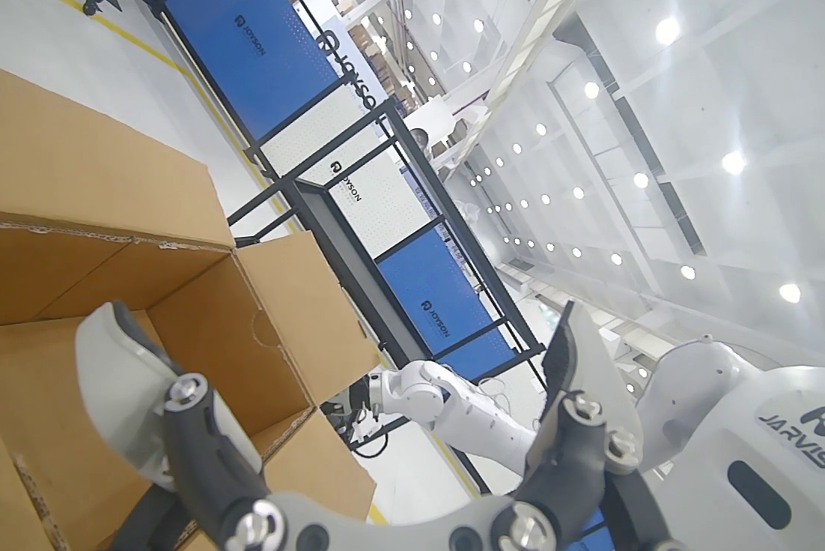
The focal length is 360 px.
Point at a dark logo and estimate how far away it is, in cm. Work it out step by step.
Position in the image: (248, 32)
Edges: (236, 16), (262, 55)
Size in pixels = √((262 − 236)² + (55 − 16)²) = 47 px
Real size ≈ 38.3 cm
Distance = focal length × real size ÷ size in pixels = 360 × 38.3 ÷ 47 = 293.4 cm
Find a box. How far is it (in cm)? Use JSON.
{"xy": [61, 211], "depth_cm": 24.4}
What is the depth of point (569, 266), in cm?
625.3
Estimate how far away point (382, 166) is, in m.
2.962
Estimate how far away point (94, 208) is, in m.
0.272
